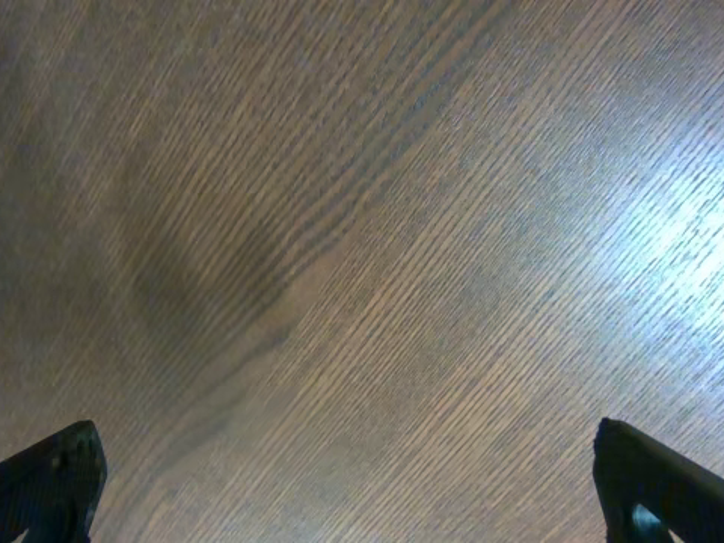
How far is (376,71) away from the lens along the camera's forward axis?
0.182m

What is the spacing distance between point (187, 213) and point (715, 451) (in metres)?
0.240

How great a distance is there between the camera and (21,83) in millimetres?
187

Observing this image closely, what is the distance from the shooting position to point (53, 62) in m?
0.185

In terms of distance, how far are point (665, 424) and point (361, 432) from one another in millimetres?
127

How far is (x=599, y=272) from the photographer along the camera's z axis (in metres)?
0.195

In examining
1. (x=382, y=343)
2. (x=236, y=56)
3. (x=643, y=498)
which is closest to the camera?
(x=643, y=498)

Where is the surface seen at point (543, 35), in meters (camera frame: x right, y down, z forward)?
(0.065, -0.085, 0.177)

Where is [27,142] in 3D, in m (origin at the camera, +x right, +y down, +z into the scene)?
(-0.137, -0.053, 0.192)

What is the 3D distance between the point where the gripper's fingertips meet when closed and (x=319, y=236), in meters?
0.113

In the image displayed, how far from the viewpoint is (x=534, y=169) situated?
18.8cm

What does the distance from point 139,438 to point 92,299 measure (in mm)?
67

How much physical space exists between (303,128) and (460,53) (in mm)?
64

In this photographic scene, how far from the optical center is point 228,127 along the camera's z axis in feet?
0.616

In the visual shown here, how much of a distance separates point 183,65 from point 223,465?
0.171 meters

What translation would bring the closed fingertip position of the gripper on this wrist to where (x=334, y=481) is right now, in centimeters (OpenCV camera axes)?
(-0.8, 6.0, 12.4)

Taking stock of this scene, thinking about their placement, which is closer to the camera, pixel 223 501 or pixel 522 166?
pixel 522 166

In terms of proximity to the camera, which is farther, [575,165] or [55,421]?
[55,421]

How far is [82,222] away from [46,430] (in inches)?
4.00

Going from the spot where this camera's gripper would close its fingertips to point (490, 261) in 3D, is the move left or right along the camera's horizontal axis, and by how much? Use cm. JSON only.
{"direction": "right", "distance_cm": 5.5}

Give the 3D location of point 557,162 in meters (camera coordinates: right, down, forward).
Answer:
(0.073, -0.041, 0.187)

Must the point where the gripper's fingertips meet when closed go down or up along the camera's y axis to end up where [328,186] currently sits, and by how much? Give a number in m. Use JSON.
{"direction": "up", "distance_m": 0.068}

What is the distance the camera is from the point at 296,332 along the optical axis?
0.205m

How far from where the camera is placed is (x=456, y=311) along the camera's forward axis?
0.200 metres

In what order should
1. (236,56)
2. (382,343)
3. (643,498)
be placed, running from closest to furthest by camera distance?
(643,498)
(236,56)
(382,343)

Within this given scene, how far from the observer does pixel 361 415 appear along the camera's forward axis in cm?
21.2

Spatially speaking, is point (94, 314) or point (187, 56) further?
point (94, 314)
